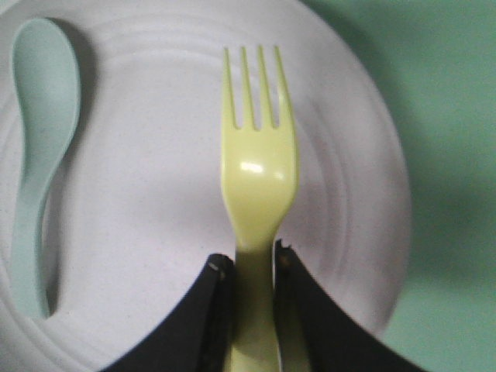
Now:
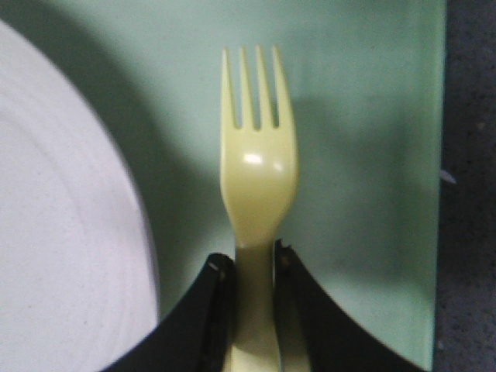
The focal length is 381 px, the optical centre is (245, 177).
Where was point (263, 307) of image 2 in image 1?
moved
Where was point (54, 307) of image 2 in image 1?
hidden
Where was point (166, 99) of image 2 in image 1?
[392, 90]
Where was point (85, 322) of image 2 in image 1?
hidden
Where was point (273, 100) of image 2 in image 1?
moved
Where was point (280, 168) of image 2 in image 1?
moved
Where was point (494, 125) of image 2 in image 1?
out of view
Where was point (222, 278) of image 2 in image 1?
on the gripper
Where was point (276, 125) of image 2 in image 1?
moved
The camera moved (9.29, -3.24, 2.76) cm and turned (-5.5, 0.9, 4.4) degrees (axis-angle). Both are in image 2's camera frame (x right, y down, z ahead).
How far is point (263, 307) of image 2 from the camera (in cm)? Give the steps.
Match in image 1: it moved, so can't triangulate
Depth by eye: about 11.0 cm
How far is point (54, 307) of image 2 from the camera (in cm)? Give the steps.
Match in image 1: hidden, so can't triangulate
Depth by eye: about 16.3 cm
